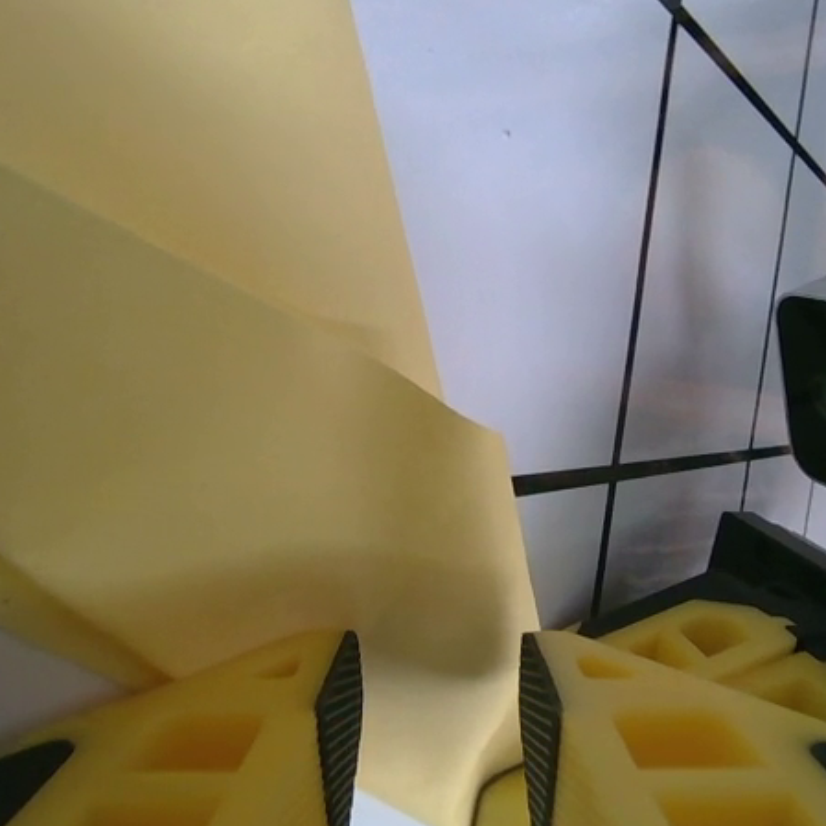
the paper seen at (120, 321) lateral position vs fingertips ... left: 3 centimeters
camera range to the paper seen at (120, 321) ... 7 centimeters
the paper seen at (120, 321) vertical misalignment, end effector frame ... up: 5 centimeters
